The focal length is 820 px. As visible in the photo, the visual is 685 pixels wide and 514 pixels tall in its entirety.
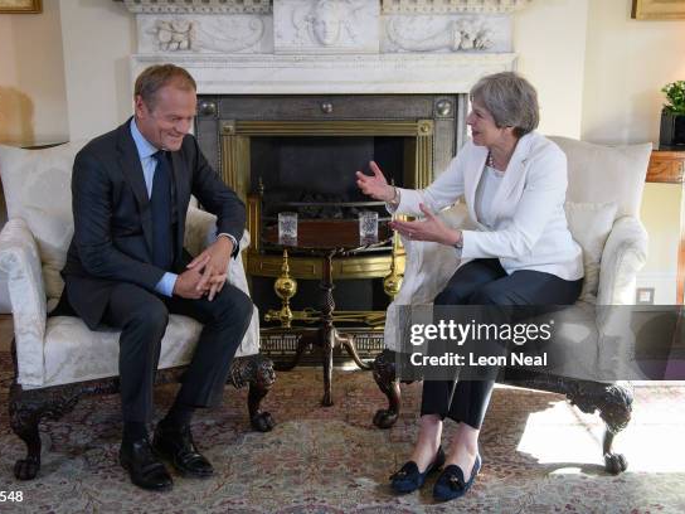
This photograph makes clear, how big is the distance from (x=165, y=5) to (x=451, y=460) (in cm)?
226

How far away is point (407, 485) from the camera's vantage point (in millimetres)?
2174

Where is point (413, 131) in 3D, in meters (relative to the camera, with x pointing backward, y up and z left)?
(-3.69, 0.56, -0.32)

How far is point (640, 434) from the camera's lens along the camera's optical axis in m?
2.58

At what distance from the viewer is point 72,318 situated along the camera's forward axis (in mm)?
2323

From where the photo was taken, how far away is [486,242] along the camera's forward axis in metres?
2.23

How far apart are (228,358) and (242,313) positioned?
0.44ft

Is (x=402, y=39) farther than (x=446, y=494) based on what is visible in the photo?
Yes

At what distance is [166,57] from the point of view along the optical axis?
348 cm

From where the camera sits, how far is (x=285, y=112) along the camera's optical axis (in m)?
3.66

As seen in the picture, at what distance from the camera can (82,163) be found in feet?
7.35

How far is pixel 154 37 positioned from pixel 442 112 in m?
1.29

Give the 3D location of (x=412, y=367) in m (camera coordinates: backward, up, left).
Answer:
(-2.47, -0.33, -0.21)

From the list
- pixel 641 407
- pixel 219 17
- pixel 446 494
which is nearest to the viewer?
pixel 446 494

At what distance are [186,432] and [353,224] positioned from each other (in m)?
0.97

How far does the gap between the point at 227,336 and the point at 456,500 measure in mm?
763

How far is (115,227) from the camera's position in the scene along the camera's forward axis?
7.57 feet

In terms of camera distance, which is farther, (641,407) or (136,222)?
(641,407)

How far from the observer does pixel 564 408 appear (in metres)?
2.77

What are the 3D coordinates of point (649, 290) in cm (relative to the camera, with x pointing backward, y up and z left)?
(-404, -16, -149)

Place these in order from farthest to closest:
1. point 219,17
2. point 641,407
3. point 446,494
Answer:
point 219,17, point 641,407, point 446,494

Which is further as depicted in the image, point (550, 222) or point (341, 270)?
point (341, 270)

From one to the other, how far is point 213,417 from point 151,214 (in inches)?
29.2
